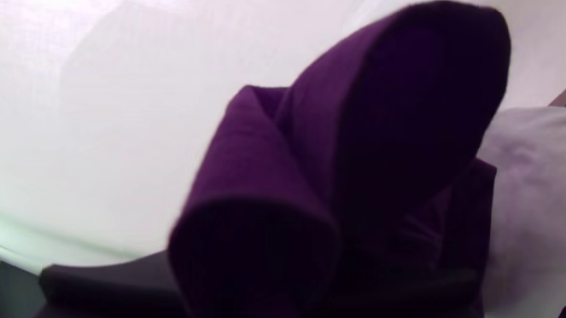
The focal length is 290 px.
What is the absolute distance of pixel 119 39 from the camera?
0.920ft

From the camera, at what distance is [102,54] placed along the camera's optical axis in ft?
0.952

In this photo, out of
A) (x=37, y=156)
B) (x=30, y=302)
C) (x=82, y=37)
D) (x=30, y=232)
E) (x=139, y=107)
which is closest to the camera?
(x=82, y=37)

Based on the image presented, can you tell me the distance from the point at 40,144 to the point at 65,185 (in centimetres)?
13.6

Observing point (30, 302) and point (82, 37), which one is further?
point (30, 302)

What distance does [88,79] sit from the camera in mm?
313

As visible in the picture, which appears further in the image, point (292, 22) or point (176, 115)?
point (176, 115)

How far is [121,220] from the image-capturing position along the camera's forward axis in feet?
1.984

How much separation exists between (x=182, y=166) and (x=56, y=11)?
0.307 meters

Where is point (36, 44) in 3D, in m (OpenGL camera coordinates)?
(-0.320, 0.150, -0.260)

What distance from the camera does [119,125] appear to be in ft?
1.242

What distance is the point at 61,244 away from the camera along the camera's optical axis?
750 mm

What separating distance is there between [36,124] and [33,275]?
66.91 inches

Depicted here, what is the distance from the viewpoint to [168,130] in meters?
0.393

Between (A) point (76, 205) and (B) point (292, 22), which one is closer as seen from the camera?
(B) point (292, 22)

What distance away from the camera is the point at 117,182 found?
0.485m

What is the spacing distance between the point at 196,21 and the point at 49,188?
0.537 meters

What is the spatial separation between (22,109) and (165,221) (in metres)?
0.385

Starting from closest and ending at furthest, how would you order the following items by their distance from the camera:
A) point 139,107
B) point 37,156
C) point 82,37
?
point 82,37 → point 139,107 → point 37,156

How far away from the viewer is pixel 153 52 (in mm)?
301

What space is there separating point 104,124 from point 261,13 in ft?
0.912

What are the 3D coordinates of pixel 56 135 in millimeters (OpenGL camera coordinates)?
(-374, 37, -380)

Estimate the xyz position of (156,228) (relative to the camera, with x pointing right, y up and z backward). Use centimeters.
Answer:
(-29.4, -16.5, -63.1)
